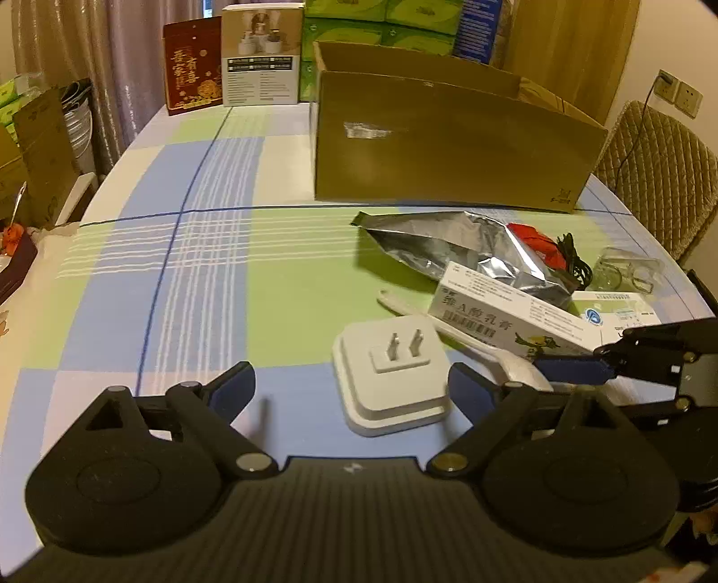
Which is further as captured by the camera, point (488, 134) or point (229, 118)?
point (229, 118)

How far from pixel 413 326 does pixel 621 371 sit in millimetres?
141

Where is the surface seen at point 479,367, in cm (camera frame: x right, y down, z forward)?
(8.6, 5.6, 21.0)

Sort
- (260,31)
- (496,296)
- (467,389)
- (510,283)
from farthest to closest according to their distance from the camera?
(260,31) → (510,283) → (496,296) → (467,389)

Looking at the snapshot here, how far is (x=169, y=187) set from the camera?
32.2 centimetres

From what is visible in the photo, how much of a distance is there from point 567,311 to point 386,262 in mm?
159

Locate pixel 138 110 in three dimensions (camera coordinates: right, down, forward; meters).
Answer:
(-0.982, -0.801, 1.149)

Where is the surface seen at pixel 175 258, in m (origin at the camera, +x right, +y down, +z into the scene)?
(-0.148, -0.022, 0.252)

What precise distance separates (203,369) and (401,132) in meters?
0.25

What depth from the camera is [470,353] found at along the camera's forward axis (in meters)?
0.22

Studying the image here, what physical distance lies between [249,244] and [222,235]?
29 mm

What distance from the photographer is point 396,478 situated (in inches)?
2.19

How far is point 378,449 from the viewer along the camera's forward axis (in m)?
0.17

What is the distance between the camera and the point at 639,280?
24.2cm

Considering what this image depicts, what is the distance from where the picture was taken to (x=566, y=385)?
198mm

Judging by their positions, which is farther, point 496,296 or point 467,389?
point 496,296

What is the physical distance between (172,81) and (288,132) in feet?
0.80

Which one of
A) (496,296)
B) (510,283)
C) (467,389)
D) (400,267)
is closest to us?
(467,389)

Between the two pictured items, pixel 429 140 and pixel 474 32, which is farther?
pixel 474 32

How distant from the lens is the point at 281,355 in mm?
203

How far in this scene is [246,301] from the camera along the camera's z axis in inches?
9.05

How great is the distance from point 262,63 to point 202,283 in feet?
1.40

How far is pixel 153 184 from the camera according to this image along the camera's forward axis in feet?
1.06
